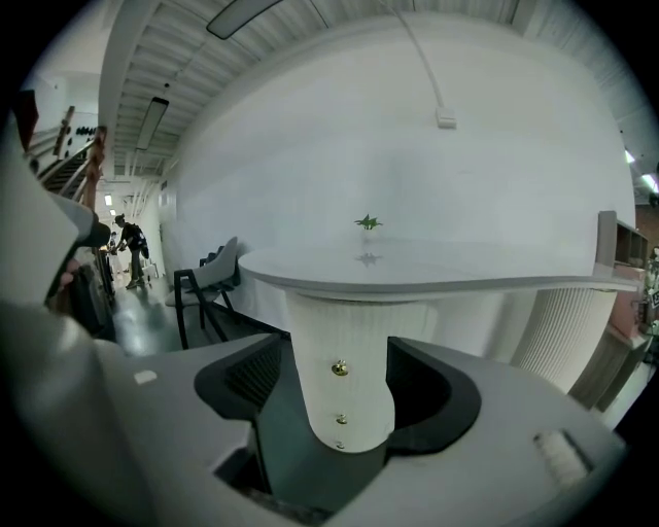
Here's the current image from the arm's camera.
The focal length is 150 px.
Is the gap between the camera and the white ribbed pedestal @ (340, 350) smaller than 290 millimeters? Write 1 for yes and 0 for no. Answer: 1
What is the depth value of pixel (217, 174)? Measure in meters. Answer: 1.088 meters
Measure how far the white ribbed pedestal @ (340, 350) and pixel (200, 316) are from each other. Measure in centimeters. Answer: 145.9 centimeters
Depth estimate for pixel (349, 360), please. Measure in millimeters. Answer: 223 millimeters
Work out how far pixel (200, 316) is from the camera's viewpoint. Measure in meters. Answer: 1.037 meters
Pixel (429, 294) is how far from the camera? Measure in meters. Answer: 0.128 meters
